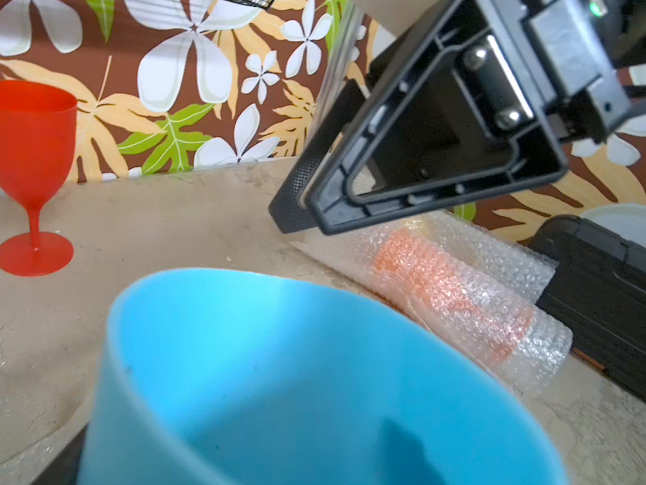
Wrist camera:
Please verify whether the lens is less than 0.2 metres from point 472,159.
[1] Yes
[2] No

1

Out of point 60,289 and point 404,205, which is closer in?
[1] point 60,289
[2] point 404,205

2

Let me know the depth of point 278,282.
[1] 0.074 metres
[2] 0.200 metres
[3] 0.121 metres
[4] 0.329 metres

3

